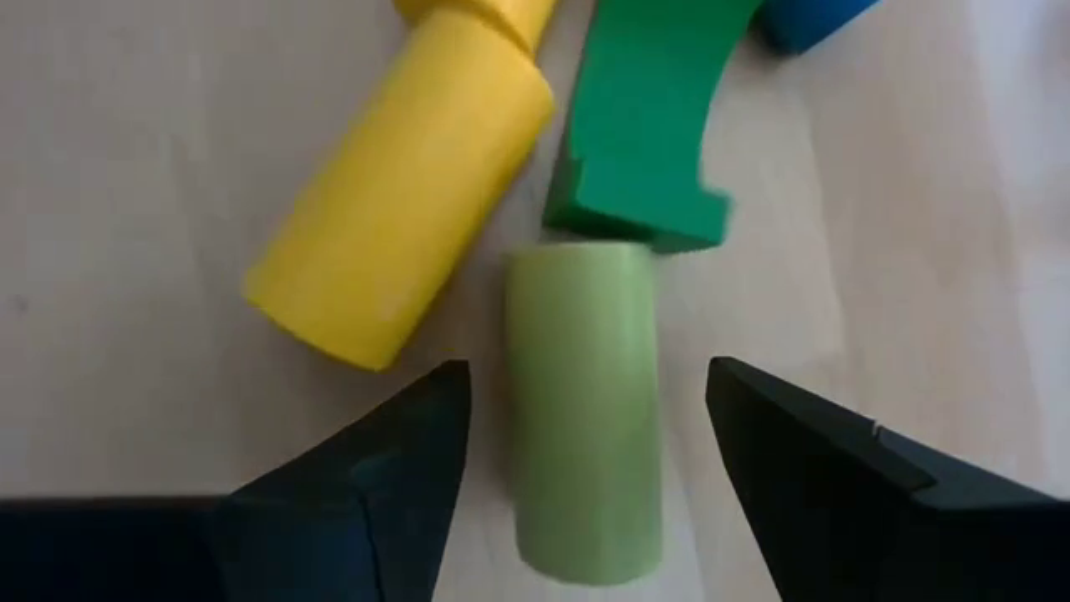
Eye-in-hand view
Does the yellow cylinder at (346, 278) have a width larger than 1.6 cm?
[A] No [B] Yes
B
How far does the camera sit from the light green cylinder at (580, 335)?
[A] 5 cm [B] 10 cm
B
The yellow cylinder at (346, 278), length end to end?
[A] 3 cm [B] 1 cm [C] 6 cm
C
